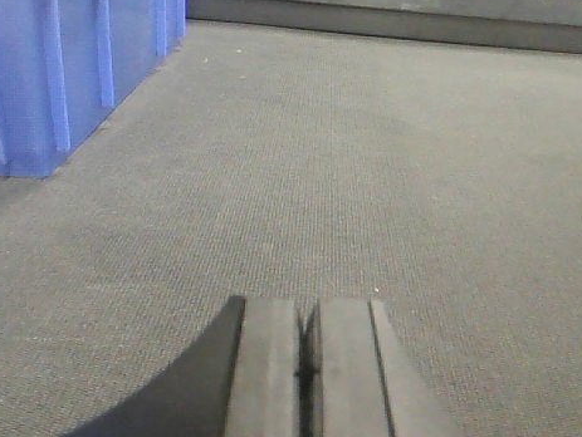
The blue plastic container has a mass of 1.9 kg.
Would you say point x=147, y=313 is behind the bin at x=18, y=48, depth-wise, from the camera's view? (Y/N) N
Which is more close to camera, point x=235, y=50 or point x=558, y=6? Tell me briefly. Should be point x=235, y=50.
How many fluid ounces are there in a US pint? 16 fluid ounces
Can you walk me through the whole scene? Most of the view is a plain greyish surface with a fine ribbed texture and a few tiny pale specks. Part of a blue ribbed plastic container sits in the upper left corner, and a grey raised edge runs along the top. Two grey gripper fingers point in from the bottom.
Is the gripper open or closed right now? Closed, or very nearly so
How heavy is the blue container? 1.9 kg
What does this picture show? A gripper's fingers reach in from the bottom edge over a greyish textured surface, with part of a blue plastic container at the upper left.
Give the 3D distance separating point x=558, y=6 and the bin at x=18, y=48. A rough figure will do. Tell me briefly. 87 cm or so.
